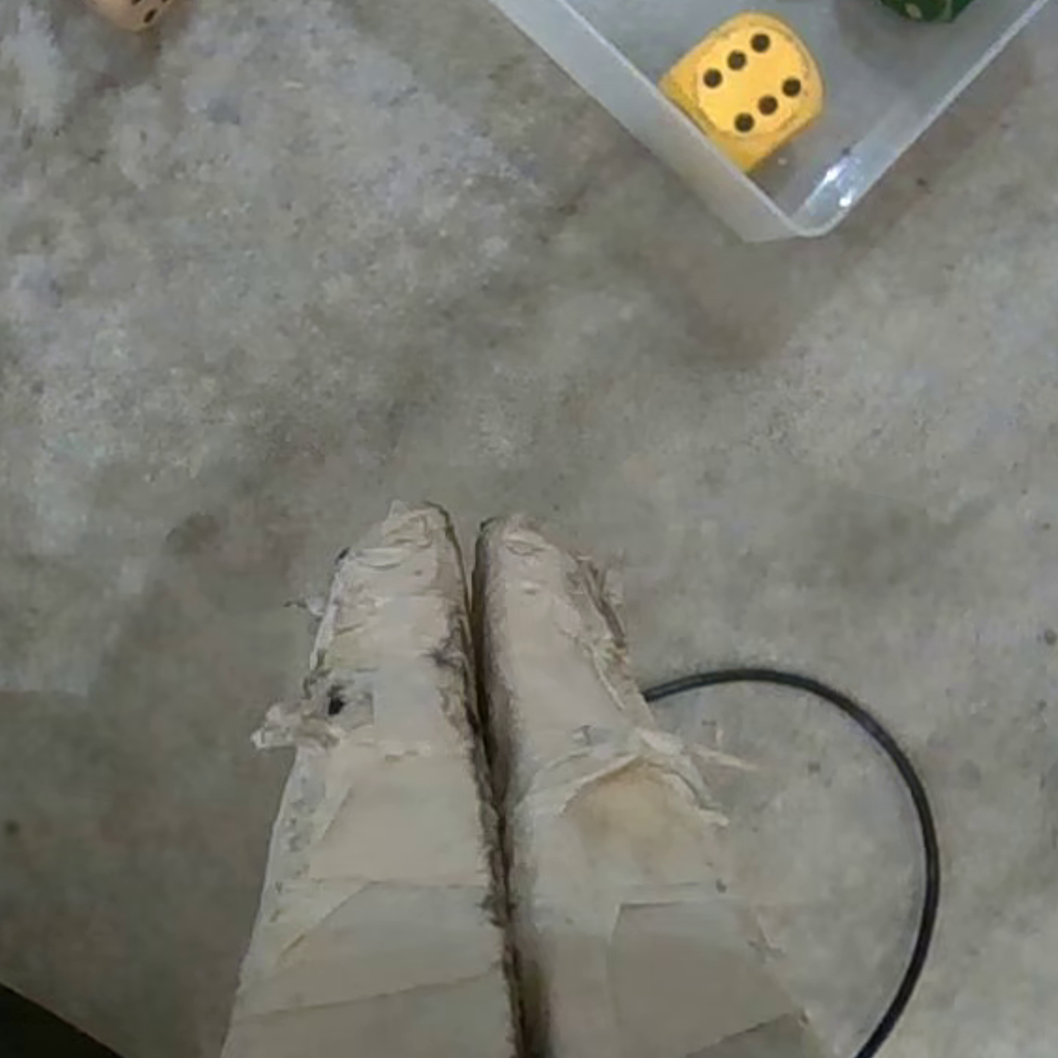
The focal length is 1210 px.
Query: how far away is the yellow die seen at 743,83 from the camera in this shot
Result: Estimated at 0.469 metres.
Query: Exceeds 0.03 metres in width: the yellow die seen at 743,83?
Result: Yes.
